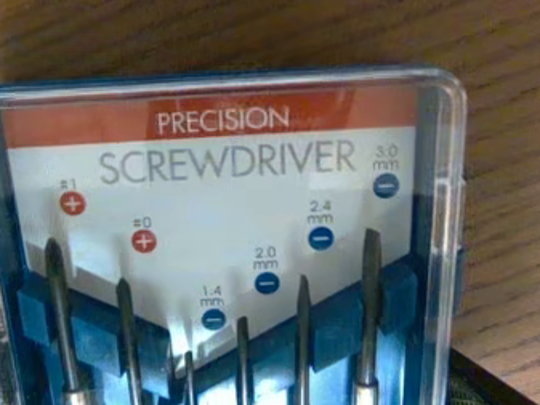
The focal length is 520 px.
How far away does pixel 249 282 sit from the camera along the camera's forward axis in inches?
2.94

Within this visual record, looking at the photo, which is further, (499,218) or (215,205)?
(499,218)

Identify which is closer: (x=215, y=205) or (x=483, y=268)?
(x=215, y=205)

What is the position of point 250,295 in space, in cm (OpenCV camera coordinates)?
(-0.3, 1.3, 7.5)

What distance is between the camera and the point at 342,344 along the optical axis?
2.97 inches

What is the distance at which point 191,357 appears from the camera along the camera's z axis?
0.08 m

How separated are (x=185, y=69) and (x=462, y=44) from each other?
0.04m

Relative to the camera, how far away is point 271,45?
0.08 m

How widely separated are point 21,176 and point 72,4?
28mm

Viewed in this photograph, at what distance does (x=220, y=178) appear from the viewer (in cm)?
7.0

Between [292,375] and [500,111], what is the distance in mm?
53

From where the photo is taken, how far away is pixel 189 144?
69mm

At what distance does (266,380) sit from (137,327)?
0.067ft

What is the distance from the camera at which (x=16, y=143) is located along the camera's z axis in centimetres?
6.6

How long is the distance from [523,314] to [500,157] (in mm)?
30

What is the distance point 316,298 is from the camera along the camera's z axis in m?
0.08

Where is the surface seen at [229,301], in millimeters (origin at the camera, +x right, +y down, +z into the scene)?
(-6, 14, 75)

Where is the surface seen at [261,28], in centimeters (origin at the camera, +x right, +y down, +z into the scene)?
(-0.1, -2.7, 7.9)

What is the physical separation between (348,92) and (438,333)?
3.7 cm

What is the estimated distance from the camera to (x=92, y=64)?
7.8cm
